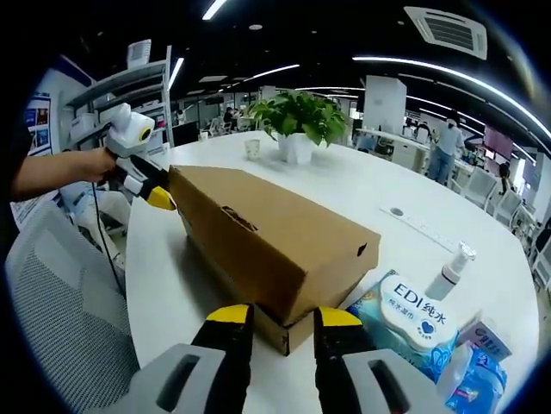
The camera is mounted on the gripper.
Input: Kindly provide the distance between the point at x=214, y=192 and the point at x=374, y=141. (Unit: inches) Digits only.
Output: 168.1
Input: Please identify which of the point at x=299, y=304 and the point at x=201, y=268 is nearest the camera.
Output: point at x=299, y=304
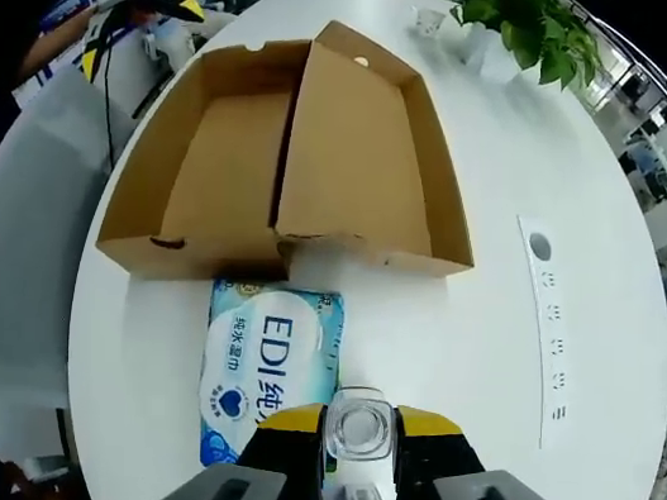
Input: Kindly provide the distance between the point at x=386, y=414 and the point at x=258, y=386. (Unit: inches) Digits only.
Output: 3.3
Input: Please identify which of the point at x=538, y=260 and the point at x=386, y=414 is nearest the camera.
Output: point at x=386, y=414
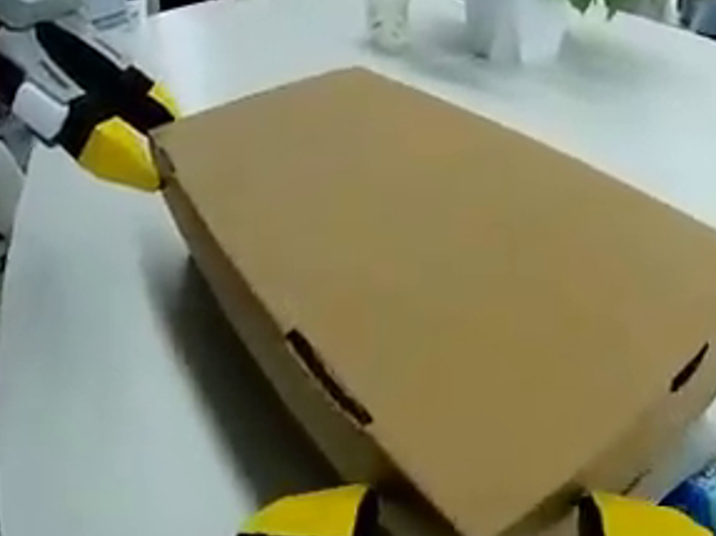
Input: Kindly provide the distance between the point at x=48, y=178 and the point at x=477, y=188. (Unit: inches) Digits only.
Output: 19.2
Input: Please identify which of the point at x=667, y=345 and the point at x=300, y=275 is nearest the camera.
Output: point at x=667, y=345
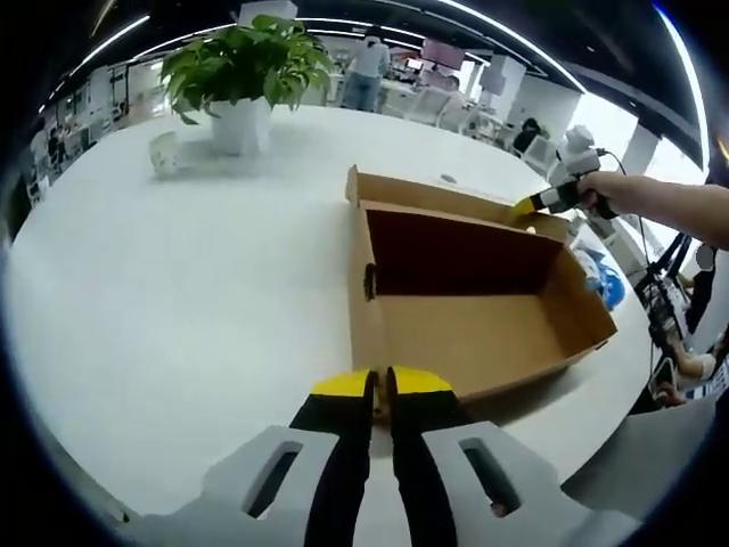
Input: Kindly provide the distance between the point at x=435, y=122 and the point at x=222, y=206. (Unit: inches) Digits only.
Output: 99.5
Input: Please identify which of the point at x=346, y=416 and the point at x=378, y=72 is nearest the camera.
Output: point at x=346, y=416
